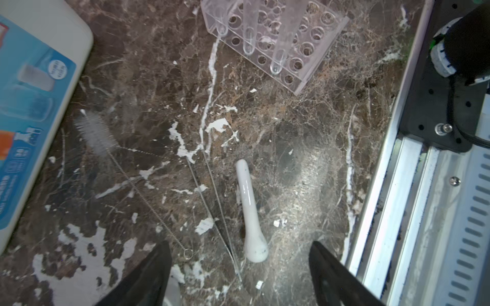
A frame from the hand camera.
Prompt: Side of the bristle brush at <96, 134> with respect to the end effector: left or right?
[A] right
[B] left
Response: [B] left

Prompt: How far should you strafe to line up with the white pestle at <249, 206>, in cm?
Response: 1.3 cm to the right.

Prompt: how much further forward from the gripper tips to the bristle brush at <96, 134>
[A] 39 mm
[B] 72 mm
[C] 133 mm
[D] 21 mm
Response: [C] 133 mm

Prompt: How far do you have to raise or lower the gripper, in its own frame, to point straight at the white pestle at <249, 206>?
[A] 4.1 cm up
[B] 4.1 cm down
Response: [B] 4.1 cm down

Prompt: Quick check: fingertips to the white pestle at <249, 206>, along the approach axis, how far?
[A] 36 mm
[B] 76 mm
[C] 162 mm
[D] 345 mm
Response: [B] 76 mm

